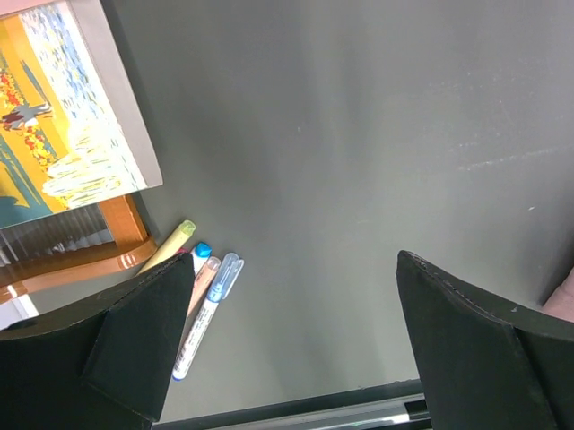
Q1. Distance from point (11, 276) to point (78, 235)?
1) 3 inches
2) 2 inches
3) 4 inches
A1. 2

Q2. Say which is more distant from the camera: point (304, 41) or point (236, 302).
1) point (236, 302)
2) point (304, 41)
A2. 1

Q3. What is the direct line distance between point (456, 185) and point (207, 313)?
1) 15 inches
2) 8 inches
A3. 2

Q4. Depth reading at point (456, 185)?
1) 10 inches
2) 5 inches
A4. 1

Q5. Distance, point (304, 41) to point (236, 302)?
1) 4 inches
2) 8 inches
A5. 2

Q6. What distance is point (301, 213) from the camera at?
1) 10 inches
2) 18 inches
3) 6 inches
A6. 1

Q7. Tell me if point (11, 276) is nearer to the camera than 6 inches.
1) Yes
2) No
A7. 2

